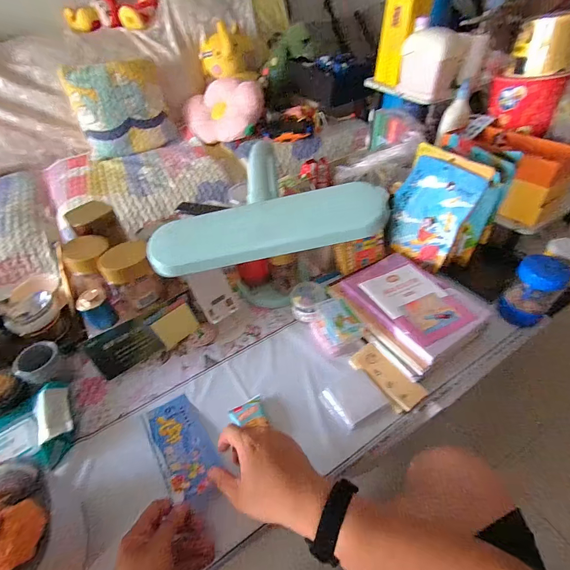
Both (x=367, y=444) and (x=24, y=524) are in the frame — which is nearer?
(x=24, y=524)

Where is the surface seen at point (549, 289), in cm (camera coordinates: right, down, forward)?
(45.9, 0.9, 55.5)

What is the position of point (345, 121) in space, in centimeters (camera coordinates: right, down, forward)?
(27.9, -75.3, 147.5)

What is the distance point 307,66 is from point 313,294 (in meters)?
1.42

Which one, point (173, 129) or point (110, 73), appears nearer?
point (110, 73)

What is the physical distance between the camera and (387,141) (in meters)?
0.95

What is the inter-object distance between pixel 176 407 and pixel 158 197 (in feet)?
2.99

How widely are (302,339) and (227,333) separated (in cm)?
15.7

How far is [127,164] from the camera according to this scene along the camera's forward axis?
4.558ft

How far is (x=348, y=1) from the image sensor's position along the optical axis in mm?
1977

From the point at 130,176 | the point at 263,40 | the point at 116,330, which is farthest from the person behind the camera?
the point at 263,40

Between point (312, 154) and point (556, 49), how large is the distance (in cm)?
89.2

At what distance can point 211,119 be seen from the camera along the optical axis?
1510 millimetres

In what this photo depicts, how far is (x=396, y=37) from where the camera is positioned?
81.5 cm

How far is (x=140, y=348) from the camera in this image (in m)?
0.62

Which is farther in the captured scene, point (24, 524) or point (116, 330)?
point (116, 330)

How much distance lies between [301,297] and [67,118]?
151.5 centimetres

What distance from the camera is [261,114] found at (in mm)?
1464

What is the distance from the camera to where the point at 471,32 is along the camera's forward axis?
0.81 meters

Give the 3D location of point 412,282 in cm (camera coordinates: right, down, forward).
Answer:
(26.0, -0.6, 65.3)

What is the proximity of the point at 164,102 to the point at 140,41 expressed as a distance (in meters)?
0.26

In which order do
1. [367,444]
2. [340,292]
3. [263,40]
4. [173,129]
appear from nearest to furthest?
1. [367,444]
2. [340,292]
3. [173,129]
4. [263,40]

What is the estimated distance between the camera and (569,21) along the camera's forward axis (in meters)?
0.70
